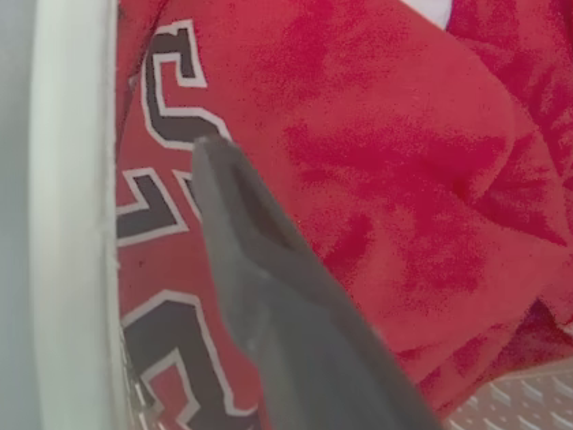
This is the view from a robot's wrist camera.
Work out whether the spot at pixel (x=209, y=40) or the spot at pixel (x=0, y=81) is the more distant one. Reply in plain English. Looking at the spot at pixel (x=209, y=40) and the spot at pixel (x=0, y=81), the one further back is the spot at pixel (x=0, y=81).
In this picture, how far from the camera is the red jersey near (x=438, y=124)? Reply in plain English. The estimated depth of the red jersey near (x=438, y=124) from the camera is 20.3 centimetres.
what is distance of the spot at pixel (x=471, y=421) to the camera
Reply in plain English. The distance from the camera to the spot at pixel (x=471, y=421) is 27.1 centimetres.
Estimate the distance between the camera and the spot at pixel (x=512, y=310). Reply in plain English. The spot at pixel (x=512, y=310) has a depth from the camera of 21.3 centimetres.
camera to the spot at pixel (x=187, y=358) distance pls
Reply in plain English. In this image, the depth of the spot at pixel (x=187, y=358) is roughly 18.9 centimetres.
From where this photo was taken, how far away is the spot at pixel (x=565, y=410)? Reply in plain English. The depth of the spot at pixel (x=565, y=410) is 28.0 centimetres.
